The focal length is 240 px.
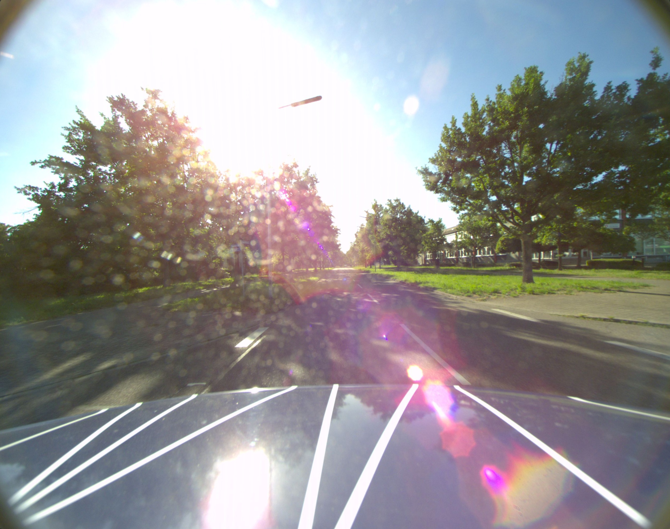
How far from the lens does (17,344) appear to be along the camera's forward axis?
553 centimetres

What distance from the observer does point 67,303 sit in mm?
11141

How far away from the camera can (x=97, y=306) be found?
10.0 m

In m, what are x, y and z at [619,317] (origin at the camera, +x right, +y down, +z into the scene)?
(7.67, 1.36, 6.38)

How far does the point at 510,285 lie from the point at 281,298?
12850mm

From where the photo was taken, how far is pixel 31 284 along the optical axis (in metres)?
12.5

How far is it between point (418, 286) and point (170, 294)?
608 inches

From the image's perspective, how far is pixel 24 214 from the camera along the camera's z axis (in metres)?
12.0

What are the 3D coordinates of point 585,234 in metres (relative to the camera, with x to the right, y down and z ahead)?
(18.20, -2.40, 17.17)

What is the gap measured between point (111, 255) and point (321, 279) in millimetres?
16951

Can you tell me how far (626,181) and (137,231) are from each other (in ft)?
78.3

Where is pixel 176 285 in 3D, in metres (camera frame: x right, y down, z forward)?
(-13.61, 1.55, 20.06)

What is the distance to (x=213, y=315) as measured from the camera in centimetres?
821

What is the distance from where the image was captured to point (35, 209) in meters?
12.0

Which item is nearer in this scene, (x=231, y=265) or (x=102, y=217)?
(x=102, y=217)

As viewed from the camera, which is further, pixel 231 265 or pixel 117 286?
pixel 231 265

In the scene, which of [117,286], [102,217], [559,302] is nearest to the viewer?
[559,302]

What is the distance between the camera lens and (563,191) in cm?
932

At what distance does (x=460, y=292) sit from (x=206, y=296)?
12712mm

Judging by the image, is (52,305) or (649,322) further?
(52,305)

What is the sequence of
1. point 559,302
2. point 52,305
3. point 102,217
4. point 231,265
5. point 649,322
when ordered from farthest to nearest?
point 231,265
point 102,217
point 52,305
point 559,302
point 649,322

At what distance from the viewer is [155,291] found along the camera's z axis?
1532 centimetres

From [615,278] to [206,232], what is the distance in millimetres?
36111
